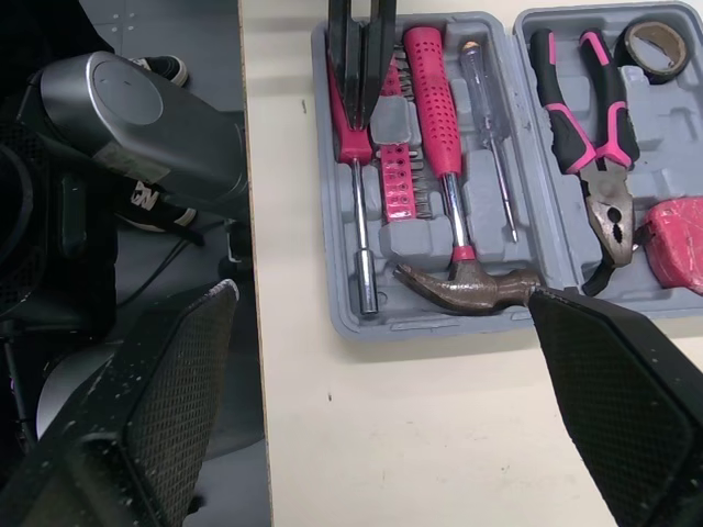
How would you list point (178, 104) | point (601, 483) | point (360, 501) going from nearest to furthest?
point (601, 483), point (360, 501), point (178, 104)

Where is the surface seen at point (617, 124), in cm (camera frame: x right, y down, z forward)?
(15.6, -8.2, 24.9)

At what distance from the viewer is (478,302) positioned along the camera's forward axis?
0.217 metres

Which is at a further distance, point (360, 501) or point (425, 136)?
point (425, 136)

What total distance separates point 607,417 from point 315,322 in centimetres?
16.9

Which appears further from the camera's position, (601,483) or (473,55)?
(473,55)

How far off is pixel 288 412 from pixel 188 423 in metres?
0.151

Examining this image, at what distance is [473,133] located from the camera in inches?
9.93

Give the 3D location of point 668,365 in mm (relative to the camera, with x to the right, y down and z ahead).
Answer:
(47, 15, 63)

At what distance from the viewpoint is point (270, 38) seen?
0.926 feet

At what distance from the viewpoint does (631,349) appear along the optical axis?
0.066 metres

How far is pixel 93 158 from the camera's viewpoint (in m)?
0.336

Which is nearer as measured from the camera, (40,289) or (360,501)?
(360,501)

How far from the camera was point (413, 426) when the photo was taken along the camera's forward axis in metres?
0.214

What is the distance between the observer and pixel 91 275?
293 mm

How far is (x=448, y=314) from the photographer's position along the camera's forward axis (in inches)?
8.75

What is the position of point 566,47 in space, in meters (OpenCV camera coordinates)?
(0.138, -0.139, 0.272)

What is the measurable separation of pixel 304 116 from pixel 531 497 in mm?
242

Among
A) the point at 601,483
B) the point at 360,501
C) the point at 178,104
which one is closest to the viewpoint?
the point at 601,483

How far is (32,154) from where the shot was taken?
0.851 feet

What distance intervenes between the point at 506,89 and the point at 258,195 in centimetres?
15.9

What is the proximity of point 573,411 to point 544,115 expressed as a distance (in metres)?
0.216

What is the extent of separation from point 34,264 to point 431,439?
24.1 centimetres
